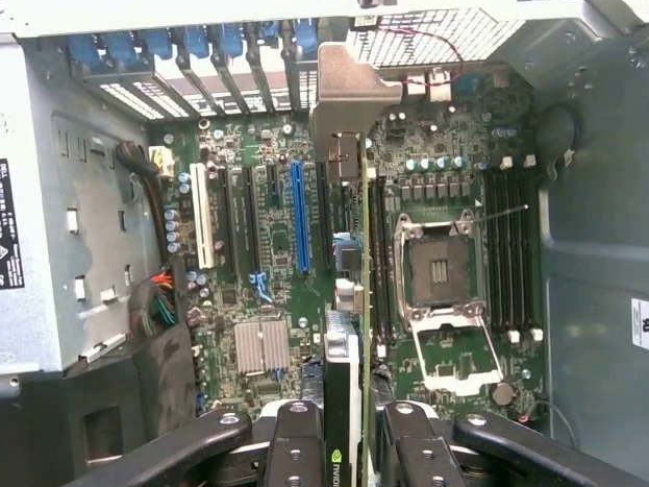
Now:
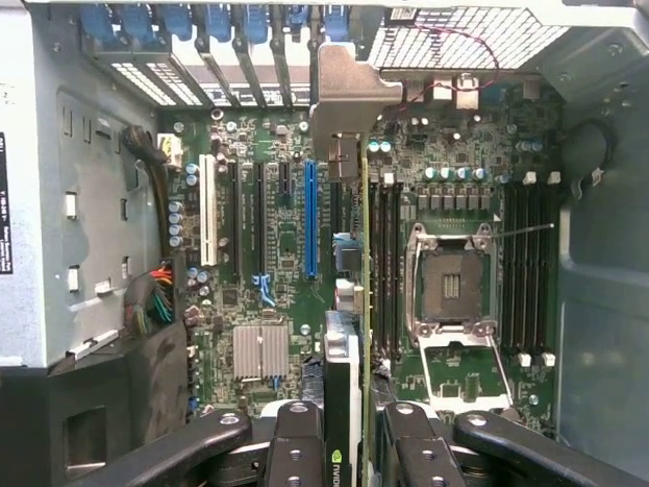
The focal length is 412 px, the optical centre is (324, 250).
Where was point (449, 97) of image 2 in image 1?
[423, 91]
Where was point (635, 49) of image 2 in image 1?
[588, 36]
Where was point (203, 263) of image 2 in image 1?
[201, 266]
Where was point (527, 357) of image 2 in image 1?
[516, 333]
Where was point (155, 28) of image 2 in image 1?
[138, 50]
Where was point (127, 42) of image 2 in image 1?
[113, 64]
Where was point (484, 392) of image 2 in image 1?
[478, 370]
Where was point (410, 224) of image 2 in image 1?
[396, 215]
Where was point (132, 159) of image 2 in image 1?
[127, 172]
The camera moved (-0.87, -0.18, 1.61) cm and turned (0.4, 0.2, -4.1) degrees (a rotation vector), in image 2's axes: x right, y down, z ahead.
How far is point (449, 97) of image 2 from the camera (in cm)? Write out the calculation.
In image 1: (423, 91)
Lens distortion: small
Without the rotation = (423, 91) rotated by (-0.4, -0.2, 4.1) degrees = (432, 102)
Parallax in x = 432 − 449 = -17 px
Pixels from centre = 432 − 324 = 108 px
Depth = (focal length × move right − pixels from centre × move ahead) / parallax = (412 × (-0.87) − 108 × 1.61) / (-17) = (-358.44 − 173.88) / (-17) = -532.32 / (-17) = 31.3 cm
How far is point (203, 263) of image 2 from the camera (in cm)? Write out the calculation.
In image 1: (201, 266)
Lens distortion: small
Without the rotation = (201, 266) rotated by (-0.4, -0.2, 4.1) degrees = (198, 260)
Parallax in x = 198 − 203 = -5 px, too small to triangulate
Depth by eye ≈ 32.0 cm
